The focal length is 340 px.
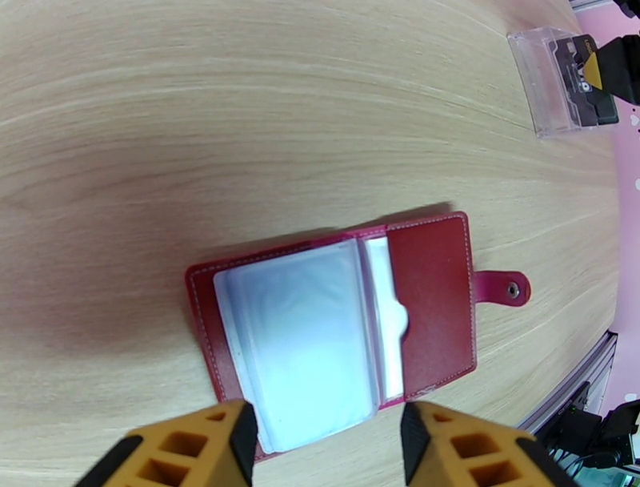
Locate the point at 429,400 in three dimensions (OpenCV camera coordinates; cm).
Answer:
(7.0, 9.9, 19.9)

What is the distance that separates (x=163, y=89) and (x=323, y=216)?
3.81 inches

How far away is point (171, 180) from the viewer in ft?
0.42

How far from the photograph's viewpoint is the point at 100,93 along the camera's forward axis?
0.11 meters

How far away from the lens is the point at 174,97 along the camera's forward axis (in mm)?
125

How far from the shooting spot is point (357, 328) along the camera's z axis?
159mm

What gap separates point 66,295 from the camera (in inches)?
4.29

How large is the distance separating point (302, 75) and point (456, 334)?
6.64 inches

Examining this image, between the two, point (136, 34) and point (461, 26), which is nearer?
point (136, 34)

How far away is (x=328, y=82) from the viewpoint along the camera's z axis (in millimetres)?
156

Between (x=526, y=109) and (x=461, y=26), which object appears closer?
(x=461, y=26)

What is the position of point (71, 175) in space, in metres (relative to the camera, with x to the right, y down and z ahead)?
(-0.107, -0.032, 0.108)

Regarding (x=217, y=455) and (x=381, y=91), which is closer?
(x=217, y=455)

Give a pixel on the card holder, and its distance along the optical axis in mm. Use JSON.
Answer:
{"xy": [432, 296], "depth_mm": 179}

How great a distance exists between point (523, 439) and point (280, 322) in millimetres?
107

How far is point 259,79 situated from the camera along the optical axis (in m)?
0.14

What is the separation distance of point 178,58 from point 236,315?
0.12m

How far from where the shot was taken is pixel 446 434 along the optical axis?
2.71 inches
